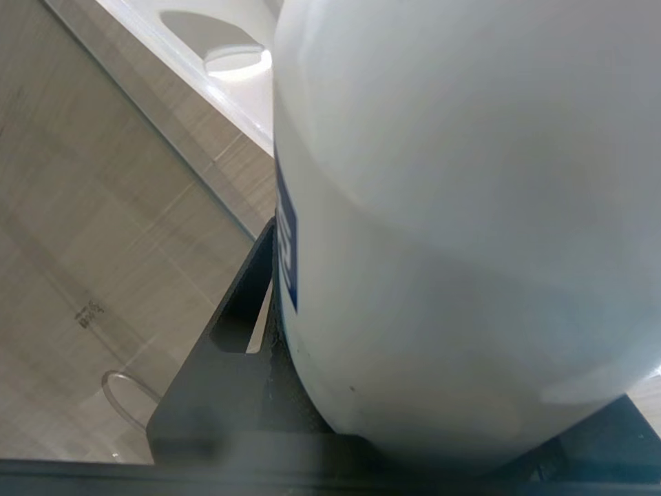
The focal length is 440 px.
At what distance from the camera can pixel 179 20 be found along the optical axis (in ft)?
0.803

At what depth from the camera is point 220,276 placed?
1.291ft

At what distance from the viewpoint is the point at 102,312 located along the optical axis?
45.9 cm

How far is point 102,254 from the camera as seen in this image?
421mm

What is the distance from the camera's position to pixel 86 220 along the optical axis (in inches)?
15.95

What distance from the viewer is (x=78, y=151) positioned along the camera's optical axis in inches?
14.43

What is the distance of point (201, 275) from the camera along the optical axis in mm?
400

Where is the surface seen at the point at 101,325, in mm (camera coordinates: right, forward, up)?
(-241, 469, -81)

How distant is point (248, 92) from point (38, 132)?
0.700 ft

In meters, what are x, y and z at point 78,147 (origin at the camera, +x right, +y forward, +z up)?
(-0.206, 0.364, 0.082)

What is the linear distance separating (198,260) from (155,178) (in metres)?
0.078

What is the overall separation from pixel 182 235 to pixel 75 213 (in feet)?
0.347

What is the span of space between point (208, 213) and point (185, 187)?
0.027 metres

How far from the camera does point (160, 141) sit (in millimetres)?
344

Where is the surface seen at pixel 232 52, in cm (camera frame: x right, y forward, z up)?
(-5.5, 25.1, 11.0)

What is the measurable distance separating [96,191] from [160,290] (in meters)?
0.104

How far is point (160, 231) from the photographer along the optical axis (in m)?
0.389
